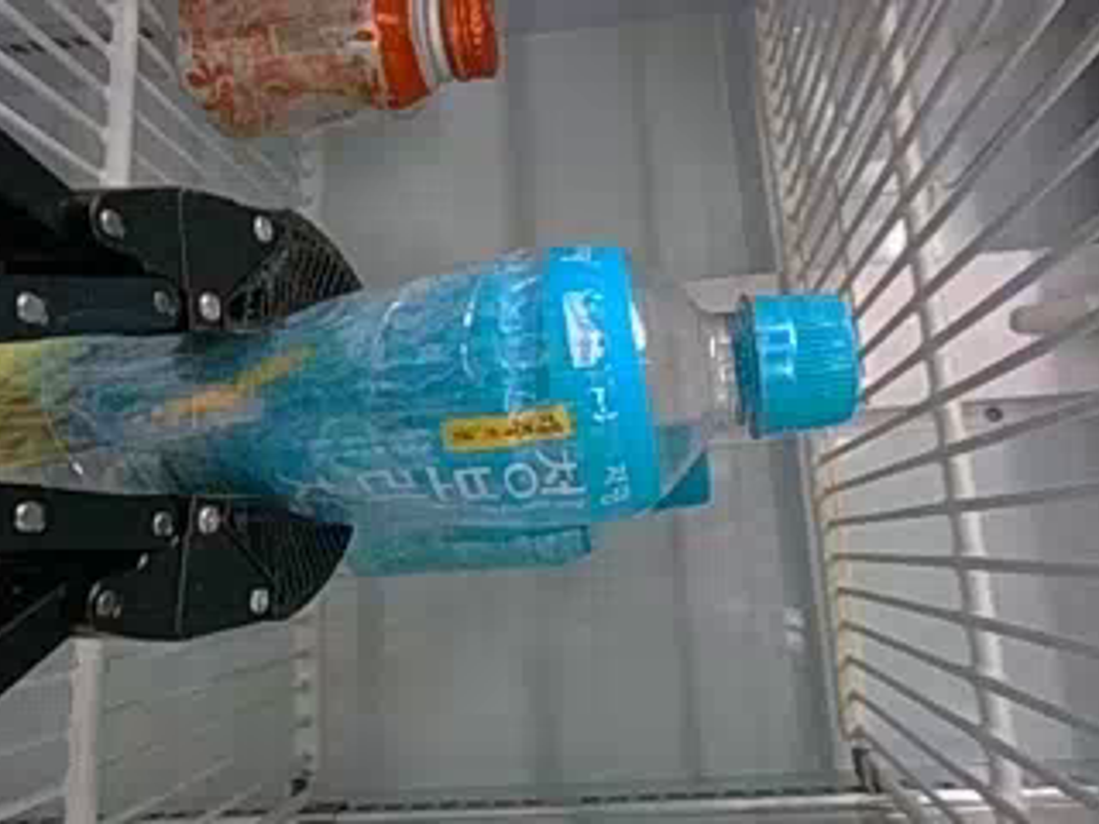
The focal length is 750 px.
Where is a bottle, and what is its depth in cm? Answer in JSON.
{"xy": [297, 63], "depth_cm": 30.3}
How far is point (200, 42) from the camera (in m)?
0.30
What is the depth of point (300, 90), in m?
0.31
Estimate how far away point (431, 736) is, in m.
0.41
